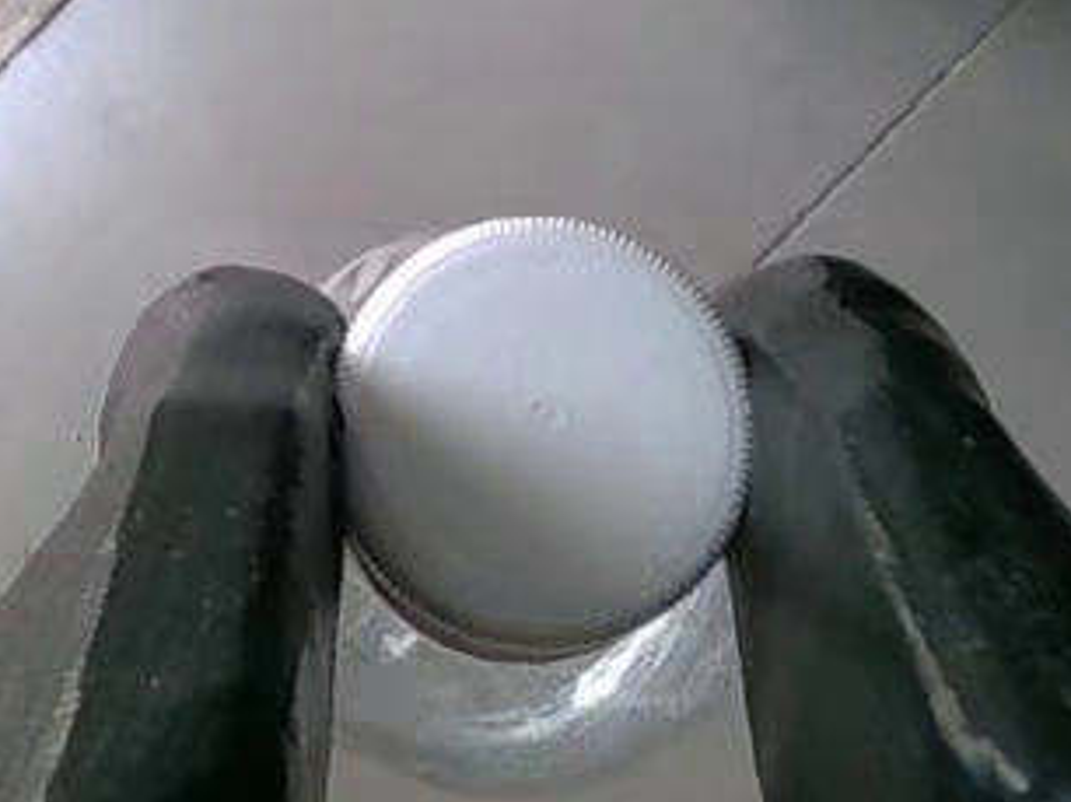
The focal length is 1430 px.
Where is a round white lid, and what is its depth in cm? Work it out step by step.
Pixel: (544, 411)
Edges: (544, 222), (544, 656)
Span in the image = 656 - 222 = 434 px
Real span ~ 2.7 cm
Depth = focal length * real span / span in the image = 1430 * 2.7 / 434 = 8.9 cm
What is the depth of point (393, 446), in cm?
8.5
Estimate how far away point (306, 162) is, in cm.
68.8
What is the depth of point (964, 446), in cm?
6.9
